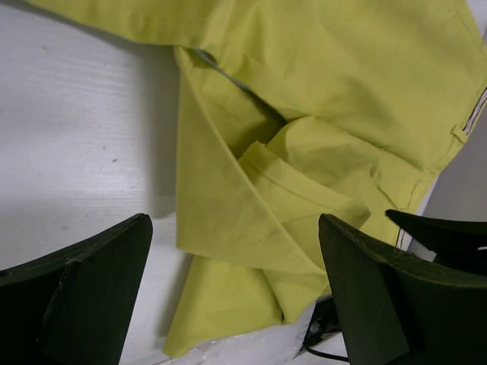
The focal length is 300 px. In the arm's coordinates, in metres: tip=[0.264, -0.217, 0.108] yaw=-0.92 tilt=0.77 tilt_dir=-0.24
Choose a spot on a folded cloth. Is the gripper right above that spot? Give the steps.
Folded cloth: at (289, 190)
Going straight down, the gripper lands at: (172, 174)
Gap right in the image ≈ 0.071 m
Gap up in the image ≈ -0.018 m
Image right, in the arm's axes = (cos(yaw), sin(yaw)) = (cos(-0.92), sin(-0.92)) = (0.606, -0.796)
Image up, in the arm's axes = (-sin(yaw), cos(yaw)) = (0.796, 0.606)
Move = gap right × image right + gap up × image up = 0.071 × (0.606, -0.796) + (-0.018) × (0.796, 0.606) = (0.029, -0.067) m
Target = tip + move = (0.264, -0.217) + (0.029, -0.067) = (0.293, -0.284) m
Distance to move = √(0.029² + (-0.067)²) = 0.073 m
Lined up (within 0.02 m)? 0.073 ≥ 0.02, so no
